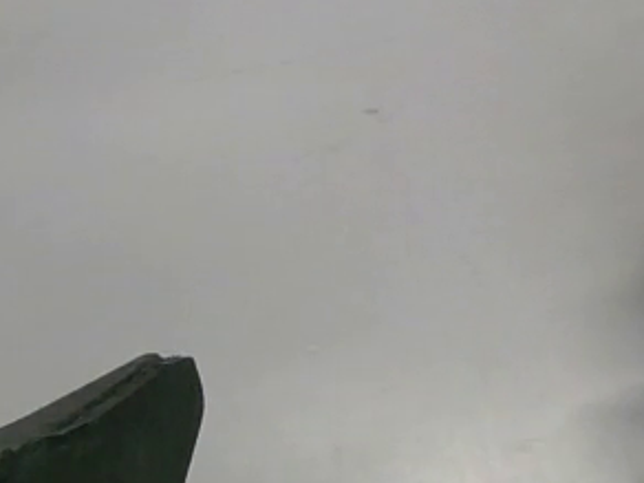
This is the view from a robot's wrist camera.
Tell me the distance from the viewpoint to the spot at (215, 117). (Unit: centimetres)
About 41.8 centimeters
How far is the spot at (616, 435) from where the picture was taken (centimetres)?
About 38.9 centimeters
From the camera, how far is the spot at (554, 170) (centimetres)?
About 42.8 centimeters
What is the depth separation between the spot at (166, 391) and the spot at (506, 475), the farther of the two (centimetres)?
About 24.1 centimeters
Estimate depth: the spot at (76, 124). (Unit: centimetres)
About 41.1 centimeters
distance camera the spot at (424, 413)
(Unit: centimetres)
About 38.5 centimeters
